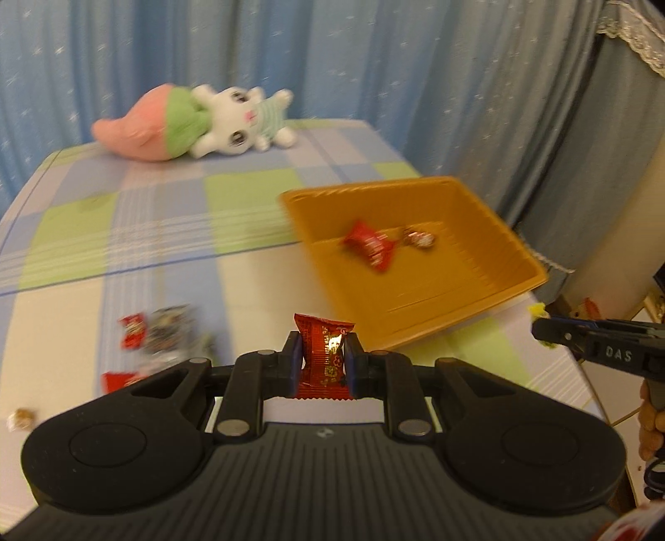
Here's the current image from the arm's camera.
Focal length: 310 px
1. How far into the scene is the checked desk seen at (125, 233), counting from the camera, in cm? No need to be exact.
about 35 cm
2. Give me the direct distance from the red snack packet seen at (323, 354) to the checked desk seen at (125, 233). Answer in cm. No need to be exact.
about 35 cm
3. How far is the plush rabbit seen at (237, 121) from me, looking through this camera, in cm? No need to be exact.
about 47 cm
